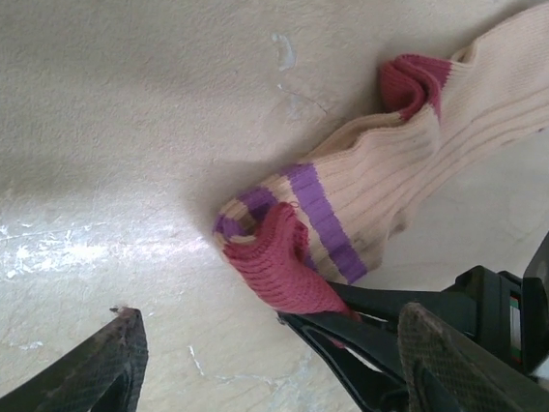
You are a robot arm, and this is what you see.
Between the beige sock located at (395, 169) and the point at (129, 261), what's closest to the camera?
The point at (129, 261)
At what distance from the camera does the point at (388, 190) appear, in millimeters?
192 millimeters
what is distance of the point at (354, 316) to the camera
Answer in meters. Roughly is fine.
0.17 meters
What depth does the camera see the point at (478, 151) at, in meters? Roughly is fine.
0.23 meters
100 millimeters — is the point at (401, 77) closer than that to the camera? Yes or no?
No
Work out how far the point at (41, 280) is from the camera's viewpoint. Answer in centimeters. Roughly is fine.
13 centimeters
